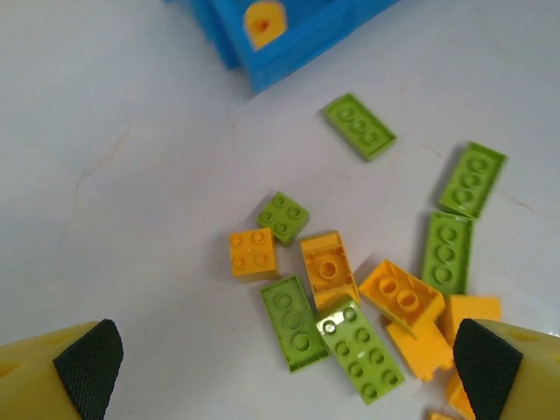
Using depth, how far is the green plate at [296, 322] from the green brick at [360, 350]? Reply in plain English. The green plate at [296, 322] and the green brick at [360, 350] are 5.1 centimetres apart.
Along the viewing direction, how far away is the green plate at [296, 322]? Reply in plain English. The range from the camera to the green plate at [296, 322] is 25.5 centimetres.
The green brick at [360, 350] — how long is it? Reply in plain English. At full length, the green brick at [360, 350] measures close to 6.6 centimetres.
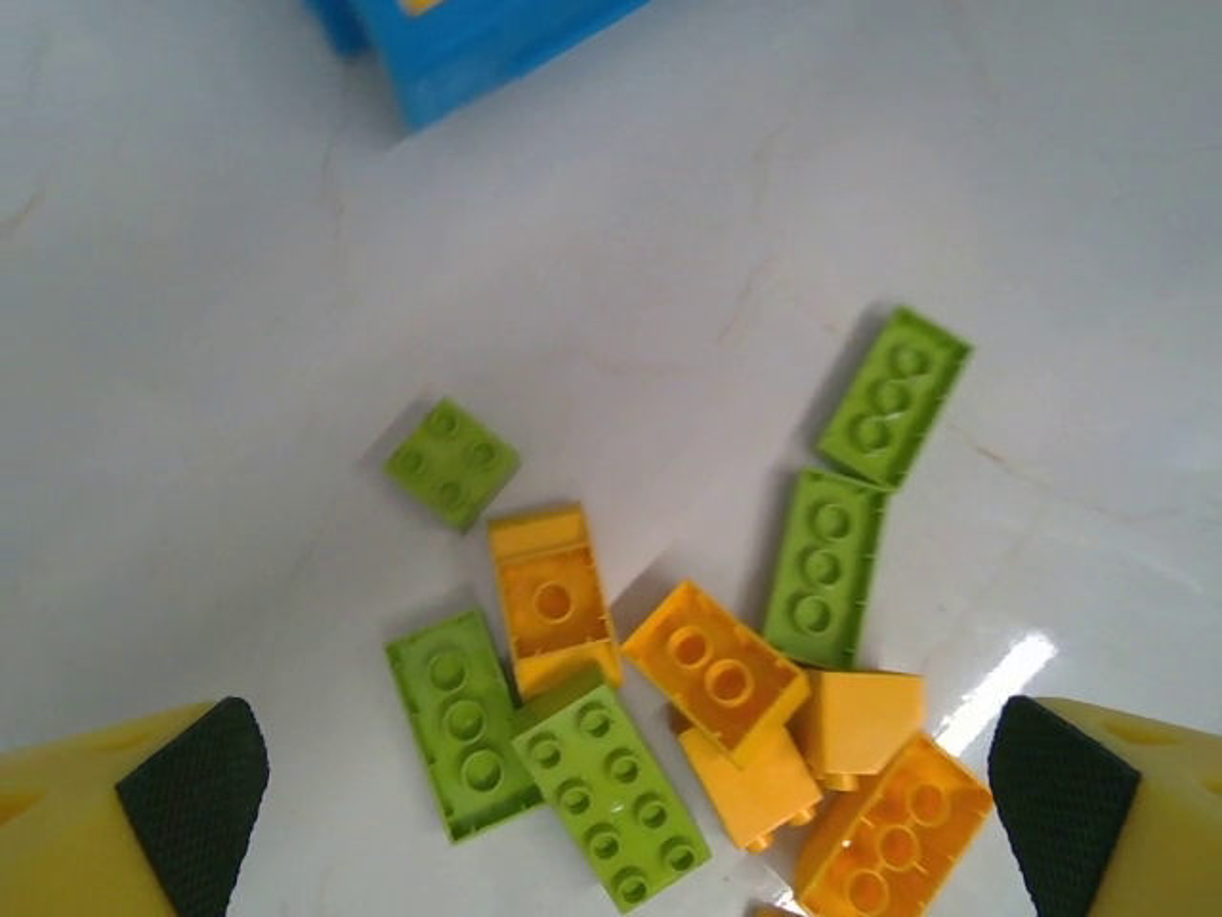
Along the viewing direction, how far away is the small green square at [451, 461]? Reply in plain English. The range from the camera to the small green square at [451, 461] is 24.2 centimetres.
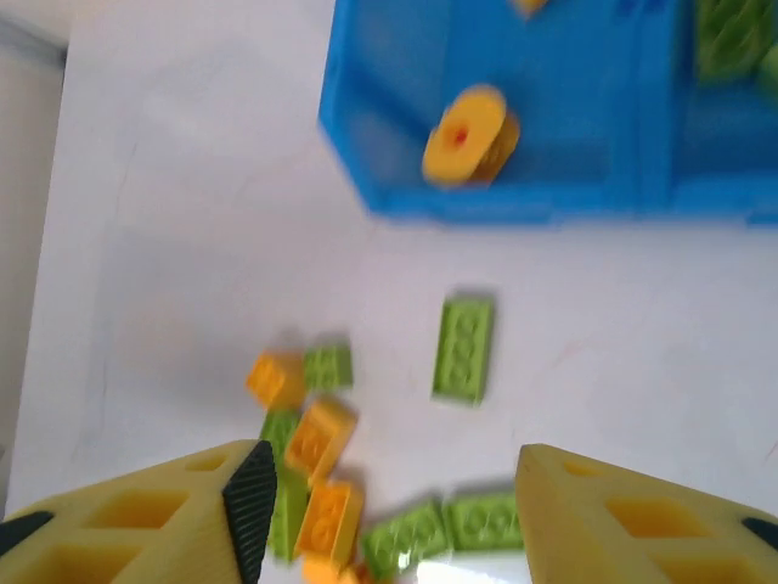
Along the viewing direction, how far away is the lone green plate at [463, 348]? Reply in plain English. The range from the camera to the lone green plate at [463, 348] is 30.7 centimetres.
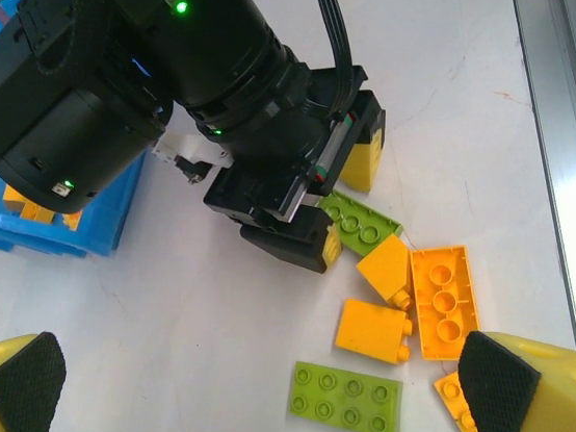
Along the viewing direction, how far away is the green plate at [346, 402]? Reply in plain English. The range from the camera to the green plate at [346, 402] is 23.8 centimetres.
